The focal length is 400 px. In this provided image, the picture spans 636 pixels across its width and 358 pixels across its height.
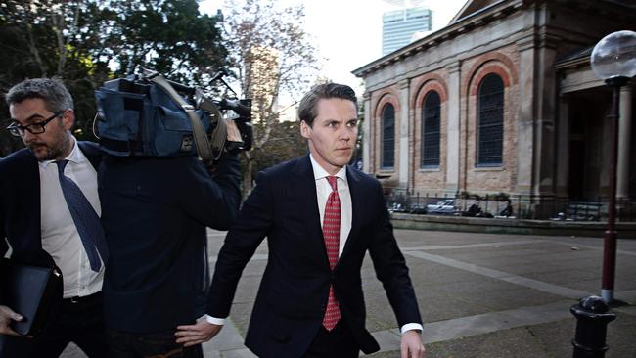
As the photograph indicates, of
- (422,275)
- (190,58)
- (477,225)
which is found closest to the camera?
(422,275)

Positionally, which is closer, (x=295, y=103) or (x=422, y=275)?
(x=422, y=275)

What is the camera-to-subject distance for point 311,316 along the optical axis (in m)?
1.93

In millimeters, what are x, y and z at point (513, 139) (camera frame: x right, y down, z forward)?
(8682, -1763, 17734)

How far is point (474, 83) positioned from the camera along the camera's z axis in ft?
65.5

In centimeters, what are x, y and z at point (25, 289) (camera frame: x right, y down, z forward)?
(-143, 54, 195)

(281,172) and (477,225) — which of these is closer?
(281,172)

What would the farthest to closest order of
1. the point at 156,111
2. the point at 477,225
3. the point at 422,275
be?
the point at 477,225
the point at 422,275
the point at 156,111

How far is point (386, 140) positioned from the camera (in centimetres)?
2783

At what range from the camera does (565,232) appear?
13258 millimetres

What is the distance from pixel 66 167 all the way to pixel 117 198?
574 millimetres

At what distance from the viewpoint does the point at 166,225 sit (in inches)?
71.1

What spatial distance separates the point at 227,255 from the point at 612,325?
4735mm

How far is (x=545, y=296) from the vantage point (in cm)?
558

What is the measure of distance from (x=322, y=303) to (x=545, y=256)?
335 inches

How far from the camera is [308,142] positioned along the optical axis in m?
2.17

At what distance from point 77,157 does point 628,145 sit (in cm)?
1789

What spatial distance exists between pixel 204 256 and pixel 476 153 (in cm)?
1980

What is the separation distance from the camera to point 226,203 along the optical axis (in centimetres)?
190

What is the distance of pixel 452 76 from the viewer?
21031 millimetres

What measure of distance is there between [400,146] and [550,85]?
10.0 m

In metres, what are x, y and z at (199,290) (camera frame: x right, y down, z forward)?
(-0.57, 0.53, 1.92)

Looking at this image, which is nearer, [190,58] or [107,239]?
[107,239]
